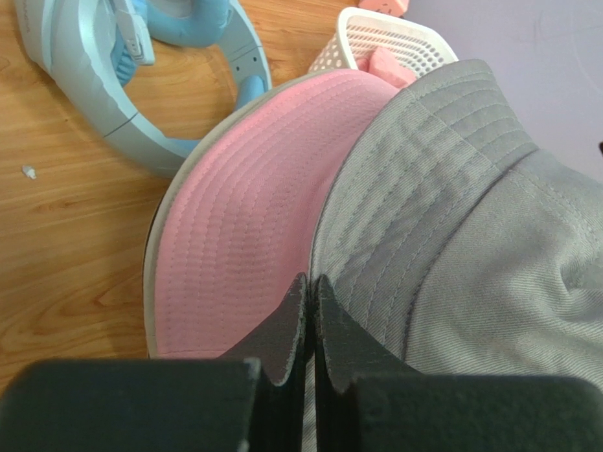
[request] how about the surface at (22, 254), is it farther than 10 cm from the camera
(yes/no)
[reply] Yes
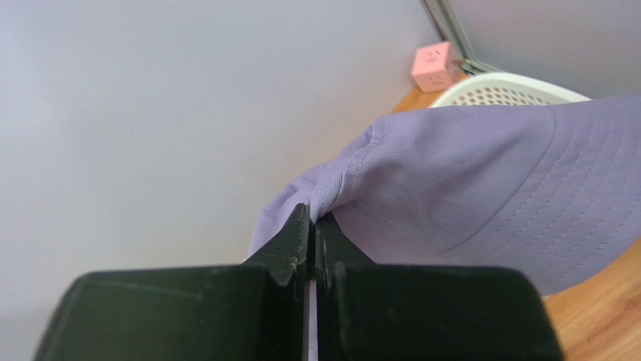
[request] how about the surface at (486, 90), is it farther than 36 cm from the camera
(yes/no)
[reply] Yes
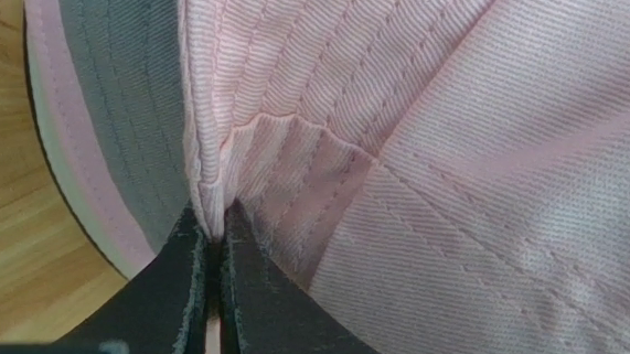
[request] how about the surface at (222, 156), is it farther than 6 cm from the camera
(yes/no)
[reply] Yes
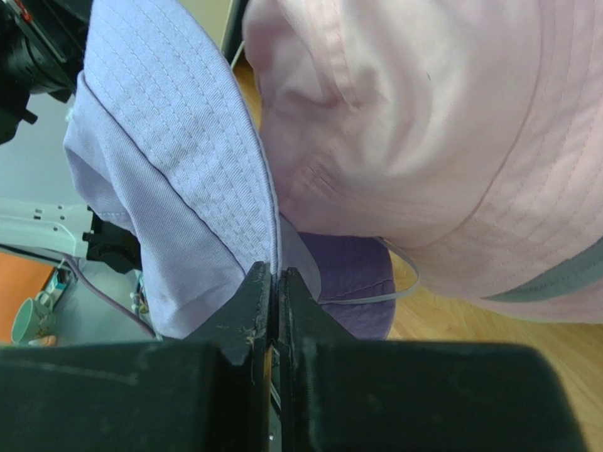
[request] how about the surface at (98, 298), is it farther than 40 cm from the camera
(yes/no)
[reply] Yes
